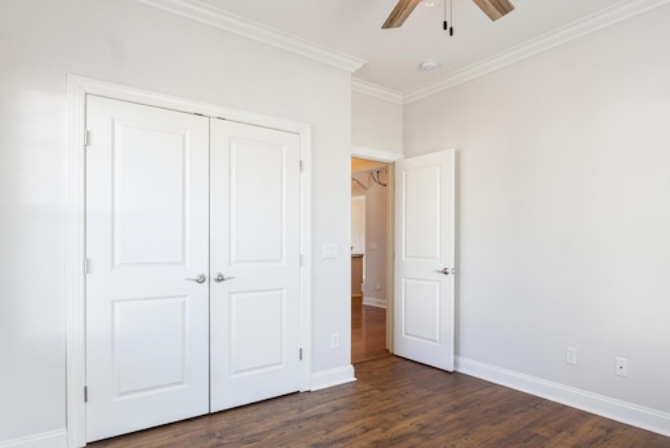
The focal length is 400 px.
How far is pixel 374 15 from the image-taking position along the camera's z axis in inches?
114

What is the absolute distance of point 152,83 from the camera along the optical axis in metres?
2.73

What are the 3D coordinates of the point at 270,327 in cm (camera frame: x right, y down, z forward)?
(-49, 80, 312)

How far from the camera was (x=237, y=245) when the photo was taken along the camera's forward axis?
118 inches

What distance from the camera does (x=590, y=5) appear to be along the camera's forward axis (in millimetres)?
2697

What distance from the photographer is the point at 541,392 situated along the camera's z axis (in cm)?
306

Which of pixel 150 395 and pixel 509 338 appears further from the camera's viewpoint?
pixel 509 338

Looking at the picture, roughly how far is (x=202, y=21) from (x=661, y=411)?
4.00 metres

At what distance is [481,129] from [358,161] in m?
3.39

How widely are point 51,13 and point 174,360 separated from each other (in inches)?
85.9

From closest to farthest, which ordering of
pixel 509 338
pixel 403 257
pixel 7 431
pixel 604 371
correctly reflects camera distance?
1. pixel 7 431
2. pixel 604 371
3. pixel 509 338
4. pixel 403 257

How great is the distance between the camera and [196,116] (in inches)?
113

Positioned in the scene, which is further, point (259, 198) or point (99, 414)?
point (259, 198)

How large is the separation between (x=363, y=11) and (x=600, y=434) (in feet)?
10.5

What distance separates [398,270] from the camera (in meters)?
4.25

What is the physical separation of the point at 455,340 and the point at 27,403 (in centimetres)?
321

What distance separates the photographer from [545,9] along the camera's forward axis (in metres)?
2.76

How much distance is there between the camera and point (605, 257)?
275cm

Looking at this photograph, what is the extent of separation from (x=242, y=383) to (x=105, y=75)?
2.22 m

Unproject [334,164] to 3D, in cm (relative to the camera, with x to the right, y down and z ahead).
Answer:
(0, -51, 352)

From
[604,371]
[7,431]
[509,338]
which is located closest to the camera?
[7,431]

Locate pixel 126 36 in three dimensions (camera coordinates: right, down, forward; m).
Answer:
(-1.29, -1.17, 2.67)

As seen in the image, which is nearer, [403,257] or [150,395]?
[150,395]
